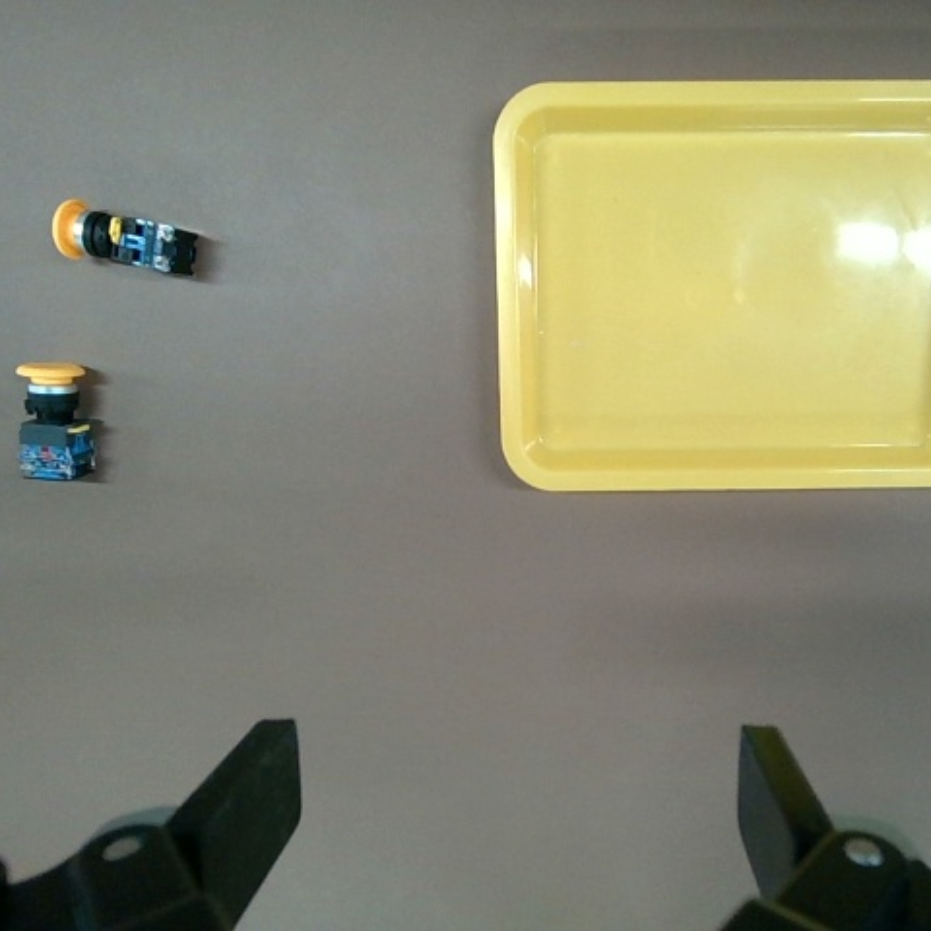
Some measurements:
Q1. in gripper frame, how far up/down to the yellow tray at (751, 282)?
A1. Move the gripper 14.7 cm up.

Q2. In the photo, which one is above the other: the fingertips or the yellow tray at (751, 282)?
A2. In the photo, the yellow tray at (751, 282) is above the fingertips.

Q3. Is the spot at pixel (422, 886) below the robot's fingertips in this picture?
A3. Yes.

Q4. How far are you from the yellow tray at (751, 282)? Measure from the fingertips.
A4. 42.6 cm away.

